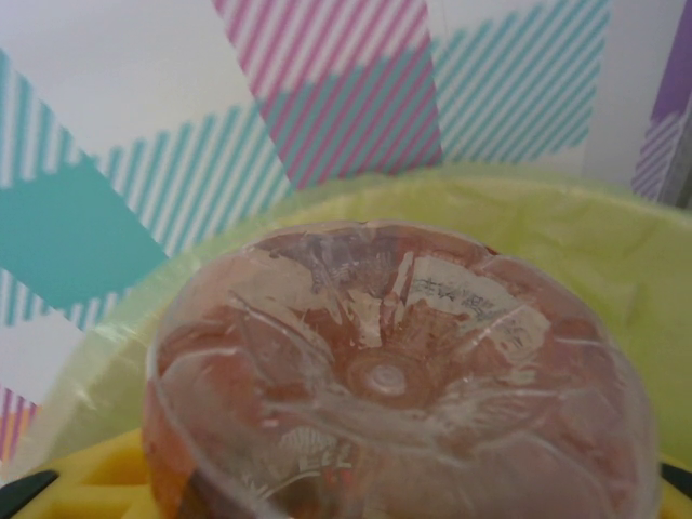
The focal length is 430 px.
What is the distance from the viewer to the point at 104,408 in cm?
16.5

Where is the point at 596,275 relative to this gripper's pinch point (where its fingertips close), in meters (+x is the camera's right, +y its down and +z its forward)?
(0.113, -0.029, 0.096)

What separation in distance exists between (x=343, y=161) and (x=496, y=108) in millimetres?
87

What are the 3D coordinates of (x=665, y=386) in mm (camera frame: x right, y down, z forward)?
(143, 55, 185)

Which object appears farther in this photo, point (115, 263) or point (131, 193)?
point (115, 263)

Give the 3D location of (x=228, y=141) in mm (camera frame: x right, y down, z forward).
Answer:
(-57, -61, 215)

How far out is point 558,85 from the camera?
0.225 m

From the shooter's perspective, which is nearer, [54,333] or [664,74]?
[664,74]

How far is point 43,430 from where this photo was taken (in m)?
0.151

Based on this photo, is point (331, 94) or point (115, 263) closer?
point (331, 94)

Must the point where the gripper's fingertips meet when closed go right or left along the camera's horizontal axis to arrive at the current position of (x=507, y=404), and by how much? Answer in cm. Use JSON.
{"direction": "right", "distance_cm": 2.7}

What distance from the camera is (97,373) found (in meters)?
0.164

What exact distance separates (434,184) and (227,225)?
0.409ft

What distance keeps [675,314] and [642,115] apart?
0.136 meters

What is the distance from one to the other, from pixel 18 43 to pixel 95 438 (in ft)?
0.526

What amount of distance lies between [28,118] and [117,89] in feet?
0.142

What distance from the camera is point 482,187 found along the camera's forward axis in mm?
186

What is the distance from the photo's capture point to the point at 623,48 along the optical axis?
0.216m

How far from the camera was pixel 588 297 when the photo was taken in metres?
0.196

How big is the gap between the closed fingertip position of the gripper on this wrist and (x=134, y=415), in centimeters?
12.3

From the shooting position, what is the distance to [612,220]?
17.1 centimetres

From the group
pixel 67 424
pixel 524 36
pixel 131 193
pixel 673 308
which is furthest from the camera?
pixel 131 193

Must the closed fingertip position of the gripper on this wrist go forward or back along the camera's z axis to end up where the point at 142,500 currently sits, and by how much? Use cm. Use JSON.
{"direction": "back", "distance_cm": 3.6}

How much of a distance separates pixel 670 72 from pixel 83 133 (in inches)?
12.10

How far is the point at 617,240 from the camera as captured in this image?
17.5cm

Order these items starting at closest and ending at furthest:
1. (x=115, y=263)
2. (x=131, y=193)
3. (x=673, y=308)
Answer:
(x=673, y=308) < (x=131, y=193) < (x=115, y=263)

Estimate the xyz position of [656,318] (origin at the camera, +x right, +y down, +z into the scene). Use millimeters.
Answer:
(135, 25, 180)
